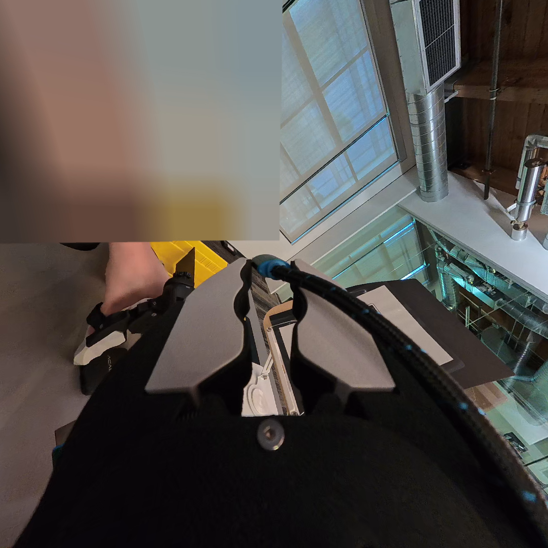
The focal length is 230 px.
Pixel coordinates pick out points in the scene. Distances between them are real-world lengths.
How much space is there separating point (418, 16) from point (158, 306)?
2684 mm

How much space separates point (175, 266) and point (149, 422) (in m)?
0.64

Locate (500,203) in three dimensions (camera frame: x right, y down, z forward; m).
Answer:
(2.616, -0.818, 2.652)

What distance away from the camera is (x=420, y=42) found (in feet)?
5.91

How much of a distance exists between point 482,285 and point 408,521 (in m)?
4.88

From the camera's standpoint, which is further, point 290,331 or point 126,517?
point 290,331

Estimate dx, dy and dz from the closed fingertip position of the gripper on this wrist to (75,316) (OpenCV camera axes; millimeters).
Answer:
(-300, 72, 204)

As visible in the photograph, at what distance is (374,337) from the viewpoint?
0.252ft

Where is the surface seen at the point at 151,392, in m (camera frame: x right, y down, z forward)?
(-0.033, 0.032, 0.062)

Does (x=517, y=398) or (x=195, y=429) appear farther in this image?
(x=517, y=398)

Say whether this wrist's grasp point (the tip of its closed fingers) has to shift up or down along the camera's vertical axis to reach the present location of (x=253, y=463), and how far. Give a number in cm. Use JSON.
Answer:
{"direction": "down", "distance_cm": 4.4}

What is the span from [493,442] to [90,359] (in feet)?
1.28

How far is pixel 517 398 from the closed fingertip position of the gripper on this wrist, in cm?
735.0

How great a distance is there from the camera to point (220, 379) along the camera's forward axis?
67 millimetres

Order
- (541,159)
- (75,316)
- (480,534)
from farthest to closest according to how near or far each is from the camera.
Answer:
(541,159) > (75,316) > (480,534)

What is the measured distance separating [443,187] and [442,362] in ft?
11.26

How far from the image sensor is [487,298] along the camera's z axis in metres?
3.65

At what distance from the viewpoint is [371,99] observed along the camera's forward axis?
285.6 centimetres

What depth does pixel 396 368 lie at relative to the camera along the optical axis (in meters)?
0.07

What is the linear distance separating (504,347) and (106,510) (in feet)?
22.75

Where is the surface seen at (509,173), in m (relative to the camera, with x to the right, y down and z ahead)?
(2.834, -1.206, 2.772)

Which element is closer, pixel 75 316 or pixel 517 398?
pixel 75 316

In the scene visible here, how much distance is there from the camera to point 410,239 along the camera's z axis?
4655 mm

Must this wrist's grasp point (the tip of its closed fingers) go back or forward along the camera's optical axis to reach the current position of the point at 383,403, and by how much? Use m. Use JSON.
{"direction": "back", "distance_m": 0.085}

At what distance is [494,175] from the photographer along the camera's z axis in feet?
9.42

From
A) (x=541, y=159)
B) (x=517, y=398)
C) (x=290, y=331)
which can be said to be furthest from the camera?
(x=517, y=398)

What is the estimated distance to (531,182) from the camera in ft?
6.15
